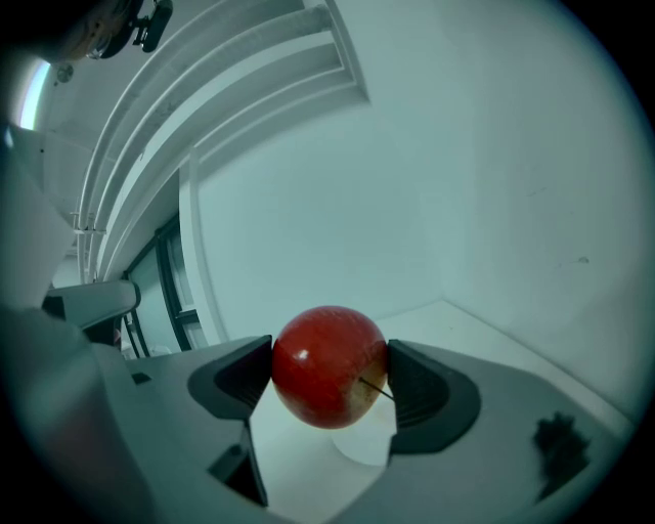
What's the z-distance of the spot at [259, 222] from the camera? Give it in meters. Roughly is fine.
0.57 meters.
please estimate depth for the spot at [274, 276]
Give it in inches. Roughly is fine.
22 inches.
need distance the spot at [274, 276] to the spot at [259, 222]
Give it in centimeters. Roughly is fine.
22 centimeters.
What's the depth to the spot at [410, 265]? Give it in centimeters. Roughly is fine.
49 centimeters.
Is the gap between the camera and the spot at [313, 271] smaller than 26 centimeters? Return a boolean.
False
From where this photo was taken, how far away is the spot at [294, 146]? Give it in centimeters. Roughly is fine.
53 centimeters.
